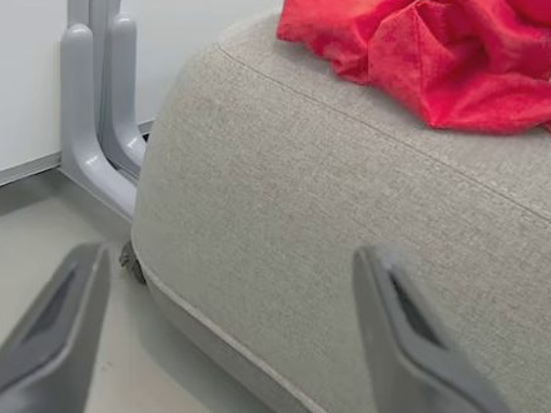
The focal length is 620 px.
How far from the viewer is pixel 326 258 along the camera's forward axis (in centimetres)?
41.6

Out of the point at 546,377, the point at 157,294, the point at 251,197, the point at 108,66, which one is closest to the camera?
the point at 546,377

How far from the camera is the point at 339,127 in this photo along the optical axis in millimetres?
414

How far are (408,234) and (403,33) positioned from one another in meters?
0.124

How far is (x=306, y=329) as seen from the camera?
44.6cm

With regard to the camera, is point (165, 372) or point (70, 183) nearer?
point (165, 372)

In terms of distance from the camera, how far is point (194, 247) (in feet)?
1.615

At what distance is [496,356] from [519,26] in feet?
0.641

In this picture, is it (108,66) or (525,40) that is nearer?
(525,40)

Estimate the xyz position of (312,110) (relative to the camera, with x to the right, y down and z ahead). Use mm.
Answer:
(24, -66, 425)

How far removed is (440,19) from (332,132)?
0.094 metres

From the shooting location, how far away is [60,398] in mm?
78

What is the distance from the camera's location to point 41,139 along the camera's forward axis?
0.705 metres

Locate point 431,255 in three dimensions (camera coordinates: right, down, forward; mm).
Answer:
(93, 30, 379)

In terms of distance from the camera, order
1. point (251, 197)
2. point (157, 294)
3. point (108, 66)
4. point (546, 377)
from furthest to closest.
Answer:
point (108, 66), point (157, 294), point (251, 197), point (546, 377)

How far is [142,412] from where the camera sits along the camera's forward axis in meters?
0.559

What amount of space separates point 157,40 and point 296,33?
1.309ft

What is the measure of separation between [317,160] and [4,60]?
386 millimetres

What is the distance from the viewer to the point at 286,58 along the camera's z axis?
453 millimetres

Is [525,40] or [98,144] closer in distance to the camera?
[525,40]

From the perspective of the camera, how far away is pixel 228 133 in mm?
449

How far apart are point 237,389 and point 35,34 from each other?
426 millimetres

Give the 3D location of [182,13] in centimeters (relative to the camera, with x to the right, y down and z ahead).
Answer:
(-12.2, -25.3, 79.9)
